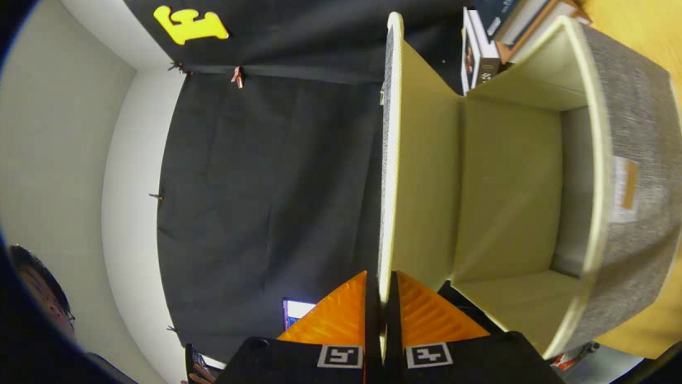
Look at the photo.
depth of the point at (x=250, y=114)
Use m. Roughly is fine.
1.15 m or so.
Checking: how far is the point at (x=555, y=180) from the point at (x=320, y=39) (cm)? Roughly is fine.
96 cm or so.
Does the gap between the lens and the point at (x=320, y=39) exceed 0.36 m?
yes
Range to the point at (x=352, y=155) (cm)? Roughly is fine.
I'd estimate 107 cm.
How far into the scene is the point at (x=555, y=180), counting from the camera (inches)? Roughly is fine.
The depth is 10 in.
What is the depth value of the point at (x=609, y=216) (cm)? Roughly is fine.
It's roughly 8 cm from the lens.
